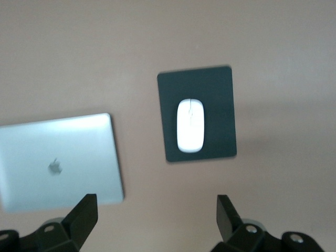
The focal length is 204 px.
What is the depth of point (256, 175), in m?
0.475
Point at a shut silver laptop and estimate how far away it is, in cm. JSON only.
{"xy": [58, 157], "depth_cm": 47.9}
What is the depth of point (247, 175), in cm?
47.5
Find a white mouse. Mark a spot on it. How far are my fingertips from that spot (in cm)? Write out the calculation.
Where the fingertips would meet: at (157, 205), depth ≈ 16.4 cm
White mouse: at (190, 125), depth ≈ 43.8 cm
Forward = object depth − fingertip depth = 43.8 − 16.4 = 27.4 cm
Right of the fingertips ≈ 5.5 cm
Down from the fingertips ≈ -6.9 cm
Total distance = √(forward² + right² + down²) = √(27.4² + 5.5² + (-6.9)²) = 28.8 cm
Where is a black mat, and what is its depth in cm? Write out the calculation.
Location: (215, 89)
Edge pixels: (193, 69), (202, 159)
Apparent size = √((202 − 193)² + (159 − 69)²) = 90 px
Physical size ≈ 20.4 cm
Depth = focal length × physical size ÷ apparent size = 204 × 20.4 ÷ 90 = 46.2 cm
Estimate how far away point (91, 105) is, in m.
0.464
